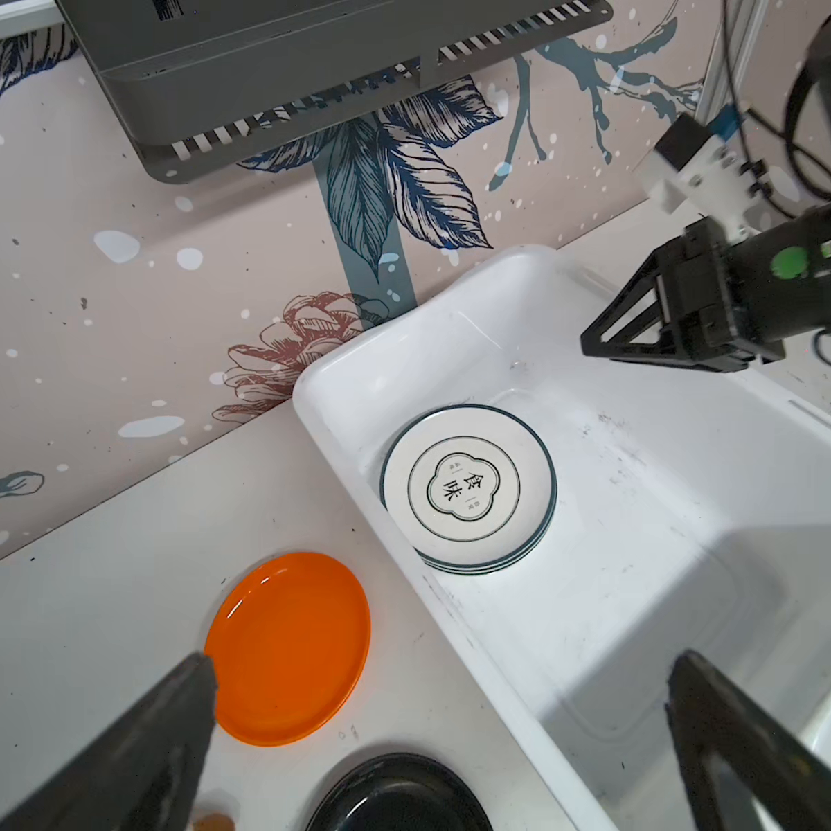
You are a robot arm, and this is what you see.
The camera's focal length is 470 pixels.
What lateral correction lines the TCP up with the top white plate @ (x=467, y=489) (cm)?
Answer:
right by 3.5 cm
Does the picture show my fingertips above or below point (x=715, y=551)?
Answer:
below
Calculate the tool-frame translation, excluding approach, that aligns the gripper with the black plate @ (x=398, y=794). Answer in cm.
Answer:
left by 2.8 cm, then down by 31.6 cm
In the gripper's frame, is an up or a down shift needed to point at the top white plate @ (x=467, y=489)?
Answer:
down
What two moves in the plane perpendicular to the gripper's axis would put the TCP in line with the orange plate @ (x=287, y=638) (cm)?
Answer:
left by 13.6 cm, then down by 28.5 cm
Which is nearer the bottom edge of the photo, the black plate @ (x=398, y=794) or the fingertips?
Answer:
the black plate @ (x=398, y=794)
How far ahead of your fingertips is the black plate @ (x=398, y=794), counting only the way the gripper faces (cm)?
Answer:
13.2 cm
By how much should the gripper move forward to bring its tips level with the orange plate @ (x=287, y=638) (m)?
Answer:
0.236 m
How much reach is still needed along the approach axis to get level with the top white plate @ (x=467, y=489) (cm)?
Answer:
34.6 cm
